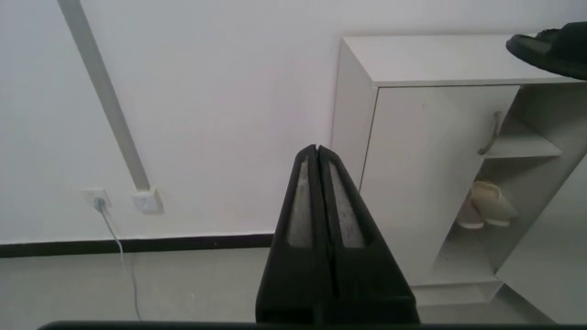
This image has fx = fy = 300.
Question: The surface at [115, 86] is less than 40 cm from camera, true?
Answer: No

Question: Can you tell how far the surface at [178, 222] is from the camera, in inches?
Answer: 35.9 in

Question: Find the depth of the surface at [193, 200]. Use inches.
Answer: 34.0 in

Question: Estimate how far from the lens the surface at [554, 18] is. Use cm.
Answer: 63.2 cm

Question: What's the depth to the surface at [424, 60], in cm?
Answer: 48.2 cm

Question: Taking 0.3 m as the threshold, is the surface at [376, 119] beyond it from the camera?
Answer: Yes

